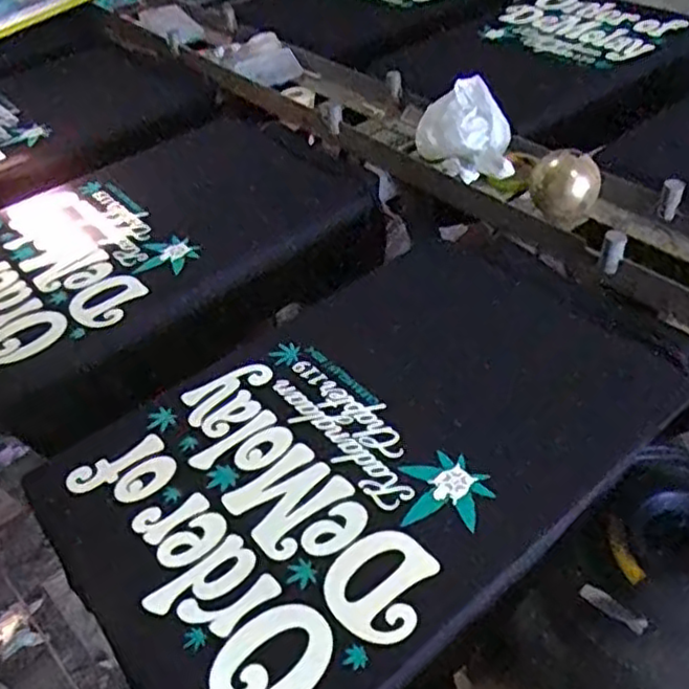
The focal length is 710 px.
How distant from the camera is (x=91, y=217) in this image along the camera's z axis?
120.4cm

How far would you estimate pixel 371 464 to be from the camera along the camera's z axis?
2.384 ft

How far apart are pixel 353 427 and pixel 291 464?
0.080 meters

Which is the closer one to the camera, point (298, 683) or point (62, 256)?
point (298, 683)

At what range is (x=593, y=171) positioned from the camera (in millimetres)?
1041

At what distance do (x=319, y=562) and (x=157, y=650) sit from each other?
15.7 centimetres

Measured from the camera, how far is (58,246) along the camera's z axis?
1100 millimetres

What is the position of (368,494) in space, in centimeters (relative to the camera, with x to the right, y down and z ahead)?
(2.3, 14.9, 69.9)

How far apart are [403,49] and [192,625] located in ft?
4.774

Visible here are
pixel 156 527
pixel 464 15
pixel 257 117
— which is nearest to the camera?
pixel 156 527

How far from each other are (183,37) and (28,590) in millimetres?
1481

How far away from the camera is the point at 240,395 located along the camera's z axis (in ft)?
2.685

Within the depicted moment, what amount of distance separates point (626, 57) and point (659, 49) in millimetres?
79

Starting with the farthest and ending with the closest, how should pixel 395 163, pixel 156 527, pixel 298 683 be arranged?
1. pixel 395 163
2. pixel 156 527
3. pixel 298 683

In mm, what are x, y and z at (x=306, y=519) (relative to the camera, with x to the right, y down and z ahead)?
(-37, 170, 685)

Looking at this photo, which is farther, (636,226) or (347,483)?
(636,226)

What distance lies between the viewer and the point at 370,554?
65.2 centimetres

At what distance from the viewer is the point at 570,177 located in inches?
40.07

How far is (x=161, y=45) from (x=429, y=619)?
1.958m

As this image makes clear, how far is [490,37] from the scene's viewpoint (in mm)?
1675

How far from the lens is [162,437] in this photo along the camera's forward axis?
2.553 ft

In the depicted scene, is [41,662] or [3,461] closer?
[41,662]

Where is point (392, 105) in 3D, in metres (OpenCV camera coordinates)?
(0.095, -0.475, 1.401)
